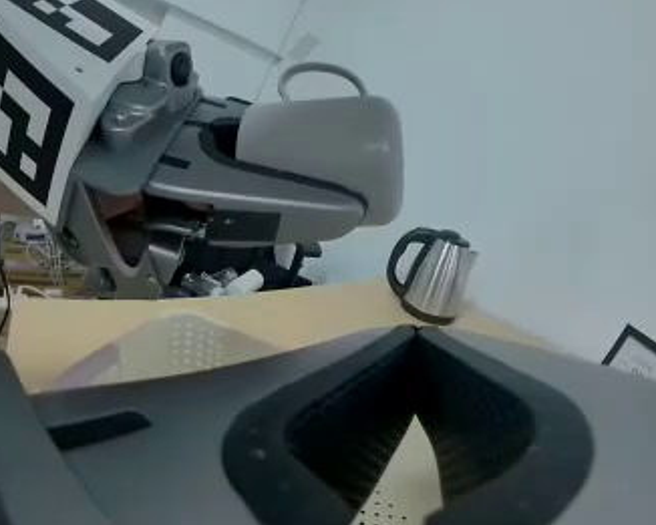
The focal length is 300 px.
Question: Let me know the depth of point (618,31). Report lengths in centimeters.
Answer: Point (618,31) sits about 42.4 centimeters away.

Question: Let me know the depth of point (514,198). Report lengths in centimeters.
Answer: Point (514,198) sits about 74.6 centimeters away.

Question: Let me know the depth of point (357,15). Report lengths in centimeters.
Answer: Point (357,15) sits about 114.7 centimeters away.

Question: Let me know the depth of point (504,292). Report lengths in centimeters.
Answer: Point (504,292) sits about 80.0 centimeters away.

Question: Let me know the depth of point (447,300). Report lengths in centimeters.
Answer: Point (447,300) sits about 68.6 centimeters away.

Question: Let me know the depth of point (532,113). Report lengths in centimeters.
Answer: Point (532,113) sits about 66.7 centimeters away.

